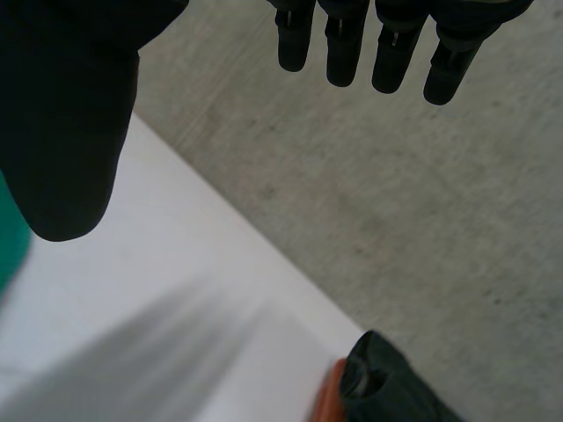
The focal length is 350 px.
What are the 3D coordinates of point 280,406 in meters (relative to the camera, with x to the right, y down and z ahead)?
(0.002, 0.192, 0.333)

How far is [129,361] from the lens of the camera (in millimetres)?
261

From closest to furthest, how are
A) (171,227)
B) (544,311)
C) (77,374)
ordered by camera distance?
(77,374)
(171,227)
(544,311)

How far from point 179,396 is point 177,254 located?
0.184 m

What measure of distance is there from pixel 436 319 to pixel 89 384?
0.587 meters

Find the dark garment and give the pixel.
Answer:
[391,387]

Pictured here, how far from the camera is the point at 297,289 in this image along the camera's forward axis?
0.596 m

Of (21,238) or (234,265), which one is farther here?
(234,265)

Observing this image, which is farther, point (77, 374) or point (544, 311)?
point (544, 311)

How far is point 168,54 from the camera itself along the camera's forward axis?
2.264 feet

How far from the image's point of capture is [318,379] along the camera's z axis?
0.418 meters

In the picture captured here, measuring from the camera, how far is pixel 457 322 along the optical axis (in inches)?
24.57

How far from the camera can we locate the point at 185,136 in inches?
27.72

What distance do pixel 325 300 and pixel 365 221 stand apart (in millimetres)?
167

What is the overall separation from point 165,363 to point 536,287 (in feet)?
2.015

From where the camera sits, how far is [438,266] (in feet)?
2.036

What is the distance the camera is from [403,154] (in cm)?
61.1

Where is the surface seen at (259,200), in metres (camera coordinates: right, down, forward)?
(-0.038, -0.016, 0.684)
